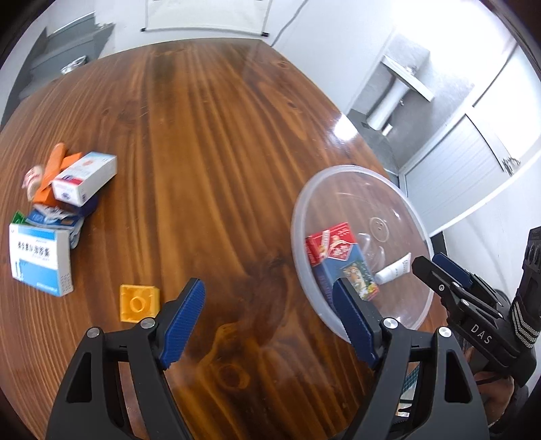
how far is the spot at (x=280, y=144) from the spot at (x=103, y=157) in real life
Use m.
Answer:
0.22
What's the straight distance from the spot at (x=417, y=124) over to the spot at (x=433, y=312)? Use m.
Answer:
2.05
Which one is farther, camera-wise: the spot at (x=280, y=144) or the spot at (x=379, y=138)?
Answer:
spot at (x=379, y=138)
Is the spot at (x=417, y=124) at a shallower depth than the spot at (x=433, y=312)? Answer yes or no.
Answer:
No.
distance from camera to the spot at (x=412, y=145)? Use m.
Answer:
1.54
Does the spot at (x=103, y=157) lie farther from the camera than the spot at (x=367, y=124)? Answer yes or no.
Answer:
No.
